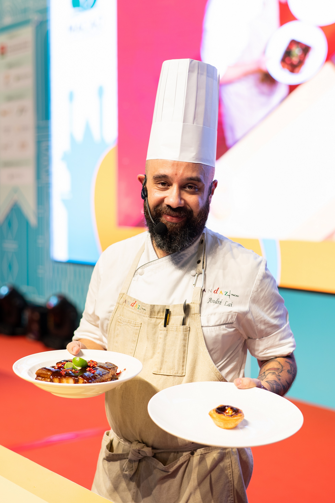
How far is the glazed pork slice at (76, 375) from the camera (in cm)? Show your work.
Opposite edges: (35, 372), (116, 372)
Actual span ≈ 21.1 cm
Apparent span = 116 − 35 = 81 px
Focal length ≈ 460 px
Depth = focal length × actual span ÷ apparent span = 460 × 21.1 ÷ 81 = 119.8 cm
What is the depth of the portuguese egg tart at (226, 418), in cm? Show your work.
Opposite edges: (209, 414), (244, 414)
Actual span ≈ 7.7 cm
Apparent span = 244 − 209 = 35 px
Depth = focal length × actual span ÷ apparent span = 460 × 7.7 ÷ 35 = 101.2 cm
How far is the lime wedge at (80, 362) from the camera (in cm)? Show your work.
Opposite edges: (72, 362), (87, 362)
Actual span ≈ 4.1 cm
Apparent span = 87 − 72 = 15 px
Depth = focal length × actual span ÷ apparent span = 460 × 4.1 ÷ 15 = 125.7 cm
